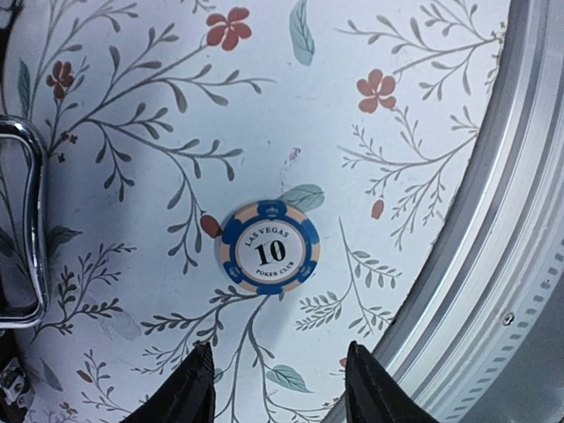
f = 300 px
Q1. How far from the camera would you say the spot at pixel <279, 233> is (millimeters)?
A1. I'd estimate 116 mm.

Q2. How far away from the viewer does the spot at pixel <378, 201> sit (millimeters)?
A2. The spot at pixel <378, 201> sits about 123 mm away.

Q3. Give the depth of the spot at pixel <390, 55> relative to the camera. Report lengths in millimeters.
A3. Estimated at 107 mm.

